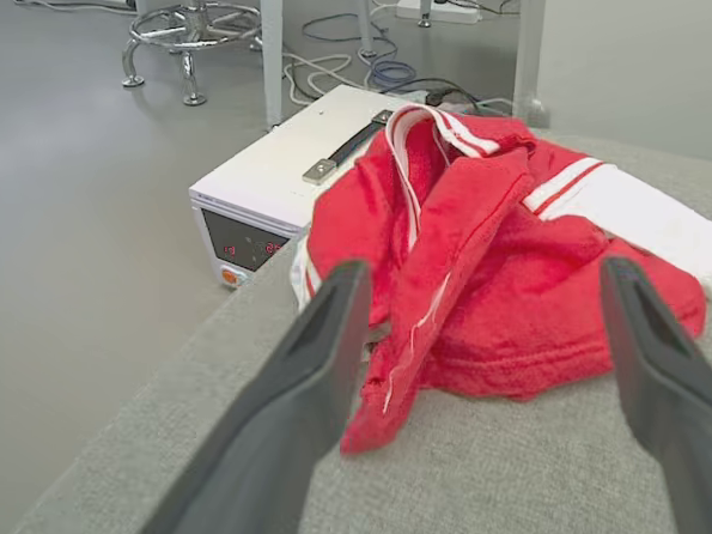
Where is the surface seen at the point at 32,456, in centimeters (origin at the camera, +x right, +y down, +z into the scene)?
(-37.4, 22.2, 76.4)

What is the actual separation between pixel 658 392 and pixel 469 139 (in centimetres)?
24.6

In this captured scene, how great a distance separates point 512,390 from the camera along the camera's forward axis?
0.255m

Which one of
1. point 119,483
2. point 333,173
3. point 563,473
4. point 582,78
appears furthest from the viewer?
point 333,173

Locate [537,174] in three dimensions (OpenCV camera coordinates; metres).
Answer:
(0.102, -0.053, 0.316)

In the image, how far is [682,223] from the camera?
302 mm

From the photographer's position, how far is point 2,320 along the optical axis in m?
0.936

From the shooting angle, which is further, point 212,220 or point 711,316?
point 212,220

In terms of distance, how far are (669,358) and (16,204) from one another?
1.259 meters

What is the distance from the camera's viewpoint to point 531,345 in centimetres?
24.9

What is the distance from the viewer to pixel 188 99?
135.4cm

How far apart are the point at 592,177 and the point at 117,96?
133.1 centimetres

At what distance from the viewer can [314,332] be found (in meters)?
0.090

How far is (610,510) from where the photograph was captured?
0.719ft

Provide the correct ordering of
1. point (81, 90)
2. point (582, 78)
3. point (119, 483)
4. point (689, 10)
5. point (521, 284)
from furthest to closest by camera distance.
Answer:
point (81, 90), point (582, 78), point (689, 10), point (119, 483), point (521, 284)

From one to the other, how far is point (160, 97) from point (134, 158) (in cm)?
25.8

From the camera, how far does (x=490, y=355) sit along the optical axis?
0.251 m

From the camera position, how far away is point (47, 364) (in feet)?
2.839

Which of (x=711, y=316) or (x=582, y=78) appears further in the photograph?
(x=582, y=78)

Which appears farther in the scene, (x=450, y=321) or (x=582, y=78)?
(x=582, y=78)

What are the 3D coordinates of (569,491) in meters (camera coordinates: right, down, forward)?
(0.085, 0.091, 0.228)

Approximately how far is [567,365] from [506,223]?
0.074 meters

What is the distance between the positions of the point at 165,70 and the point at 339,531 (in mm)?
1486
